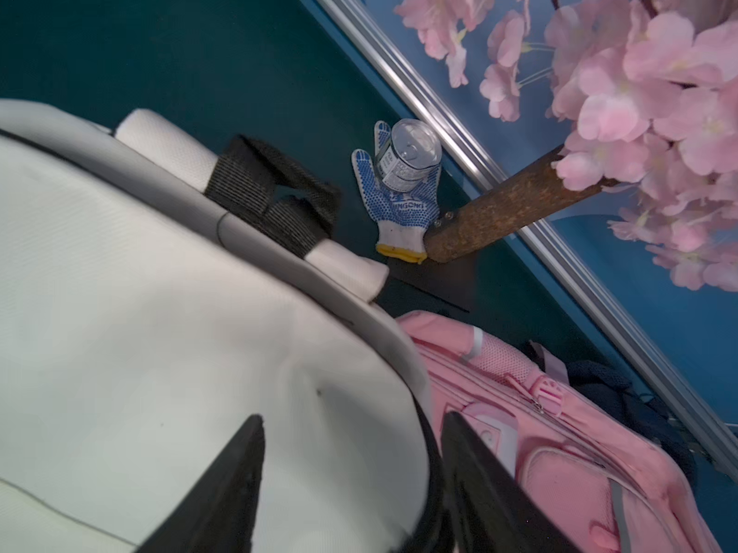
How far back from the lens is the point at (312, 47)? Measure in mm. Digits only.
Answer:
486
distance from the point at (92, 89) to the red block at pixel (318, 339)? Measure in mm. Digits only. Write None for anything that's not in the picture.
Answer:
None
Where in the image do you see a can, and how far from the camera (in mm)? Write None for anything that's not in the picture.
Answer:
(408, 153), 430mm
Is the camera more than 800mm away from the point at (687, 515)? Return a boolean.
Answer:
False
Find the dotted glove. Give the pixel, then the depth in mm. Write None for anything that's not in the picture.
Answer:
(403, 205), 458mm
